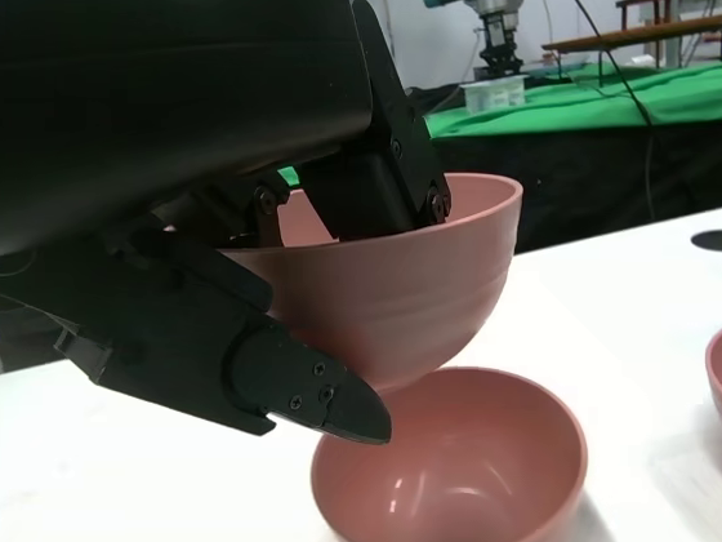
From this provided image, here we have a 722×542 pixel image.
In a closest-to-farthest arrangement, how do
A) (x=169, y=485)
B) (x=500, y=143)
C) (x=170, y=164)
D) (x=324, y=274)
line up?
1. (x=170, y=164)
2. (x=324, y=274)
3. (x=169, y=485)
4. (x=500, y=143)

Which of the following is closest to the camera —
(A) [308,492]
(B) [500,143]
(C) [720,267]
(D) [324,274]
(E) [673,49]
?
(D) [324,274]

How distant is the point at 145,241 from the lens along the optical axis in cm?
8.5

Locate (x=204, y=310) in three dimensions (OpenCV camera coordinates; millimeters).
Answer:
(-28, 7, 91)

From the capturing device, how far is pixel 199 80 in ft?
0.205

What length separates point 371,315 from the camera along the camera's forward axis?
124mm

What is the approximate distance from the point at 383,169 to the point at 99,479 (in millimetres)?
334

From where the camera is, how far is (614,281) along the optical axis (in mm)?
450

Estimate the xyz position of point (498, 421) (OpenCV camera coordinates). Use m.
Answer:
(0.070, 0.077, 0.260)

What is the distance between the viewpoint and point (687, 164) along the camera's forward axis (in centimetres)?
84.7

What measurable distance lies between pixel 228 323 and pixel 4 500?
0.355 m

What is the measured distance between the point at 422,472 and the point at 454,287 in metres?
0.166

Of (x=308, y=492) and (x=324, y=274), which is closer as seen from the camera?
(x=324, y=274)

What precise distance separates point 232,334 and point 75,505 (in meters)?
0.309

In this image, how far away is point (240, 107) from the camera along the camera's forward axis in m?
0.067

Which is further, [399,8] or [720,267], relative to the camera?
[399,8]

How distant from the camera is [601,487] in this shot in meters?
0.254

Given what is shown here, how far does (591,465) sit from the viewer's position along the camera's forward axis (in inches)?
10.57

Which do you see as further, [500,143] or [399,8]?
[399,8]

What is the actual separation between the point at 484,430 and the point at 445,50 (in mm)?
1867

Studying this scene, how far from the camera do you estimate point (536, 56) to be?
5.812 ft

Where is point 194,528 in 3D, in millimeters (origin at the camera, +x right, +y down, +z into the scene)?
(-93, 143, 288)

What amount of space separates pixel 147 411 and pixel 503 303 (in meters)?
0.311
